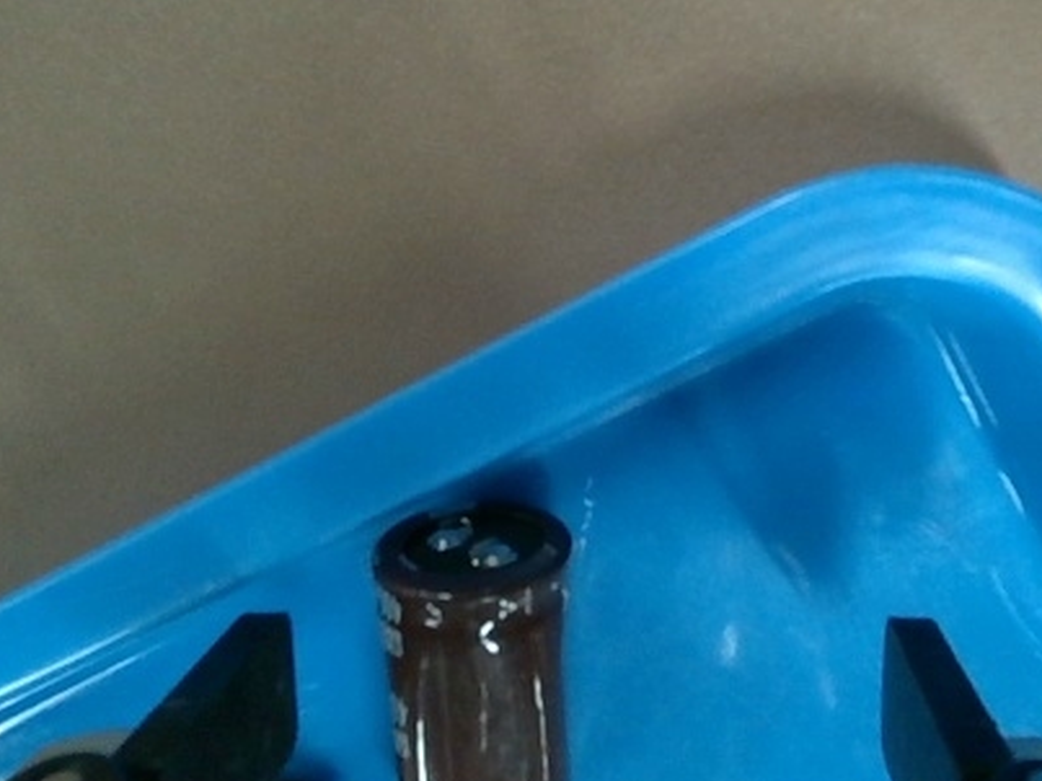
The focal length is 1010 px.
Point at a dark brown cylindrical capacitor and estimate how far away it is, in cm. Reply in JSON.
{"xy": [474, 590], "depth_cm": 14.0}
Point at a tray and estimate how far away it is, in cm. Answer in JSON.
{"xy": [898, 391], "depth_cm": 15.7}
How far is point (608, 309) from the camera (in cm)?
12.5
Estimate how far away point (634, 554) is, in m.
0.166
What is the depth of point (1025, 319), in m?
0.124
